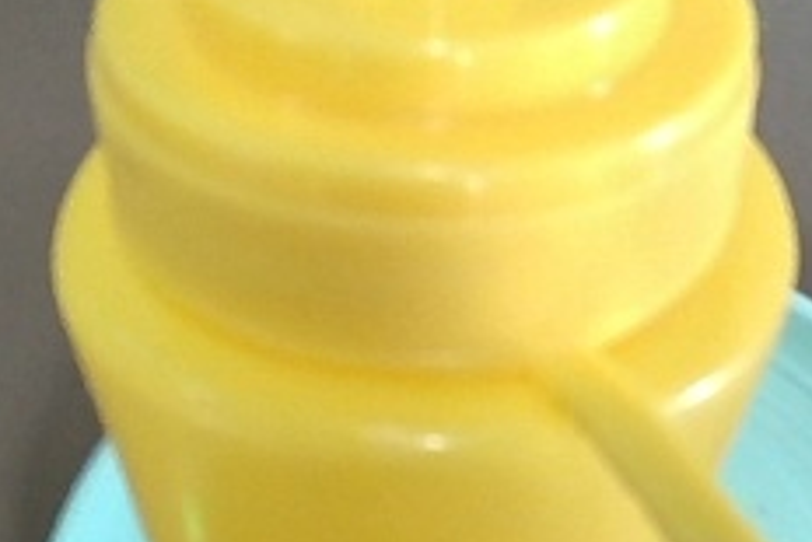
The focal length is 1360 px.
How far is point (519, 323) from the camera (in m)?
0.083
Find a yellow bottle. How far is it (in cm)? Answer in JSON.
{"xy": [428, 82], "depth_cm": 7.8}
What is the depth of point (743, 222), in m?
0.092
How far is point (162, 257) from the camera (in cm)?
8.4
